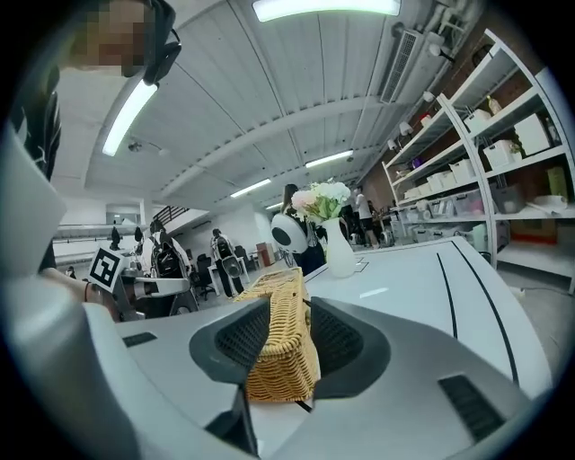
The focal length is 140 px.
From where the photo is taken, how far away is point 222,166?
9.229 ft

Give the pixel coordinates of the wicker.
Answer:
(282, 351)

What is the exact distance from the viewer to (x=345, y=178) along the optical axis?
16.509 feet

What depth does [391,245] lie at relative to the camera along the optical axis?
119.11 inches

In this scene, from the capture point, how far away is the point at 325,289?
1.295 feet

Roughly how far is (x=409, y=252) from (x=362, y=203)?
261.3 centimetres

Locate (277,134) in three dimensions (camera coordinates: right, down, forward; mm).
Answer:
(-246, -1889, 2321)

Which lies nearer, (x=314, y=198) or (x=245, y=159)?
(x=314, y=198)

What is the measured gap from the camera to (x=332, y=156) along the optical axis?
2.937 metres

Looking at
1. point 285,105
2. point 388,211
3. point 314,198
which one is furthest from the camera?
point 388,211

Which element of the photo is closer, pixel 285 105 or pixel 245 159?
pixel 285 105

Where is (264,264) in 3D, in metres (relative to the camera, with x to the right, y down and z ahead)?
(-0.982, 1.319, 5.162)

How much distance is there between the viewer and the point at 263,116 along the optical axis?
181.3 cm

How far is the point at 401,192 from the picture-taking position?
2.576 metres

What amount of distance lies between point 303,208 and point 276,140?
2757 mm

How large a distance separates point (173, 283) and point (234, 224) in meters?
5.194

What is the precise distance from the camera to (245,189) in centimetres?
350.2

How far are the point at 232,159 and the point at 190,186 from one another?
1.461m
